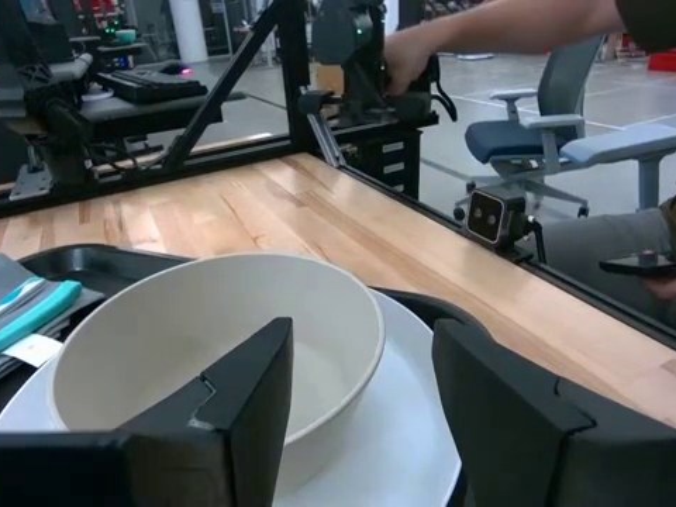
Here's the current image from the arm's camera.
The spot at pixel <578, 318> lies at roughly 35.0 cm from the camera.
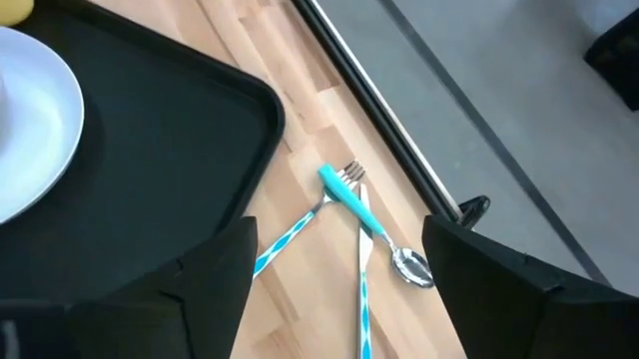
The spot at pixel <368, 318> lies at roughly 36.9 cm from the camera.
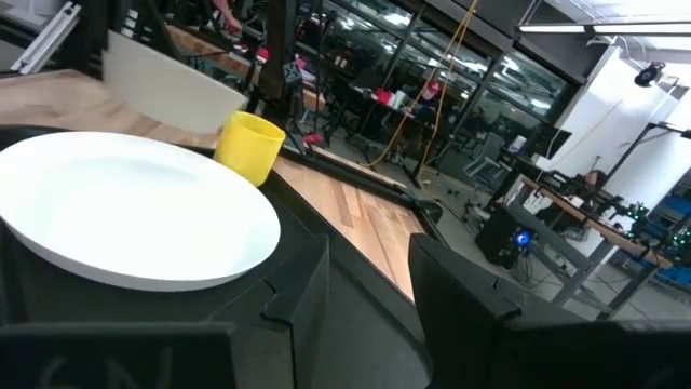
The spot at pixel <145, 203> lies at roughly 37.4 cm from the camera.
